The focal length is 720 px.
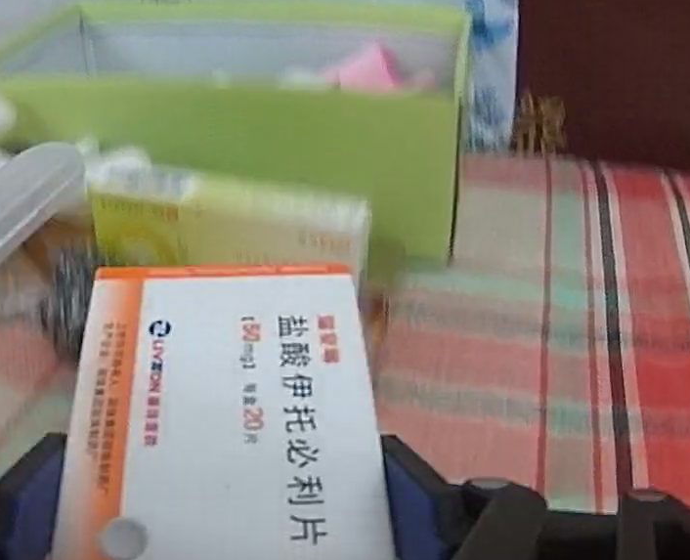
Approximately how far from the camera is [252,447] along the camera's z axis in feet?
0.417

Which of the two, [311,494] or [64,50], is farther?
[64,50]

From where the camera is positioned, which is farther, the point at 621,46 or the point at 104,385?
the point at 621,46

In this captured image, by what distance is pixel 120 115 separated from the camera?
331 mm

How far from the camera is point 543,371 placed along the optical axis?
300 millimetres

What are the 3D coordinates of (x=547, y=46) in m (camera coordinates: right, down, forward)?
(0.132, -0.144, 0.431)

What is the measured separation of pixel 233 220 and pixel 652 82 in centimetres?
30.3

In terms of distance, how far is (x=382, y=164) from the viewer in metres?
0.323

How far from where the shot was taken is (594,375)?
29.6 centimetres

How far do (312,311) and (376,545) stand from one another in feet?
0.174

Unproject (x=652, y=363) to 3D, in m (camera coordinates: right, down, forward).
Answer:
(0.138, 0.036, 0.302)

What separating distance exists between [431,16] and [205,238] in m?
0.229

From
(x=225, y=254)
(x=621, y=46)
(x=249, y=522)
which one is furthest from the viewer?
(x=621, y=46)

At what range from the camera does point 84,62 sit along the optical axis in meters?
0.478

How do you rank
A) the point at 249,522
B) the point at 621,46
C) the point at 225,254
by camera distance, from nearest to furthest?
the point at 249,522 < the point at 225,254 < the point at 621,46

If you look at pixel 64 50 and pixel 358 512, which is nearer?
pixel 358 512

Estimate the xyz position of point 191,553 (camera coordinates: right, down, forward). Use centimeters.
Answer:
(-2.4, 4.5, 11.2)

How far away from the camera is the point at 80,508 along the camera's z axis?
0.380 ft

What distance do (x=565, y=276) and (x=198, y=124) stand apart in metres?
0.192

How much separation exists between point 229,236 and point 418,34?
0.220m

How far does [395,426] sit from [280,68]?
10.89 inches

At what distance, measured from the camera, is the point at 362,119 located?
312mm

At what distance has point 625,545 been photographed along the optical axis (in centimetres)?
8.0
